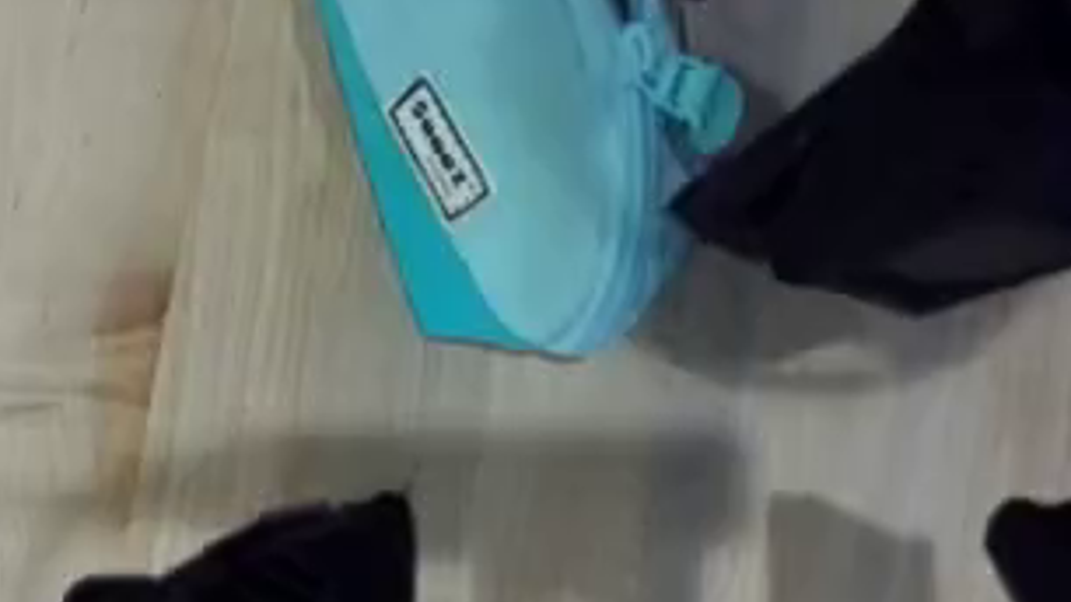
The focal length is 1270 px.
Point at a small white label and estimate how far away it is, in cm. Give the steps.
Location: (446, 162)
Edge pixels: (403, 93), (471, 207)
Apparent size = √((471 − 403)² + (207 − 93)²) = 133 px
Actual size ≈ 3.3 cm
Distance = focal length × actual size / apparent size = 1270 × 3.3 / 133 = 31.5 cm
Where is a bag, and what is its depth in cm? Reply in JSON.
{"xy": [540, 117], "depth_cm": 27.9}
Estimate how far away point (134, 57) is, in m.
0.357
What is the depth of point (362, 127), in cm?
33.0
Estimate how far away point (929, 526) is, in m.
0.346
